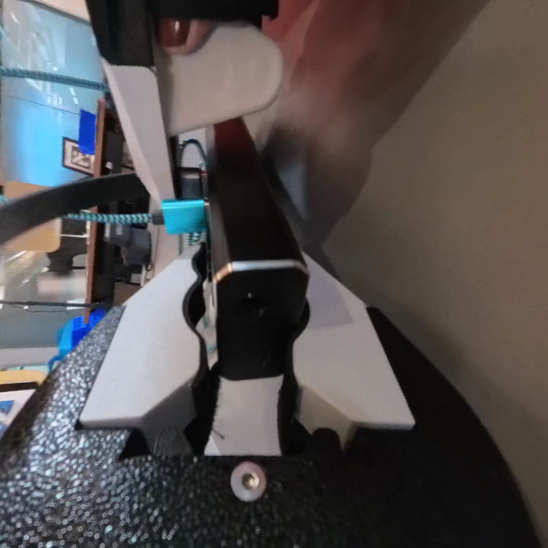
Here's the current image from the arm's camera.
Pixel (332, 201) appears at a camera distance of 14 cm.
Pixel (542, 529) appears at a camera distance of 7 cm.
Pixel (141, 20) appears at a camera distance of 8 cm.
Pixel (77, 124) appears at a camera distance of 314 cm.
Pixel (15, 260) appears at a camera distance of 269 cm.
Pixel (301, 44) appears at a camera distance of 17 cm.
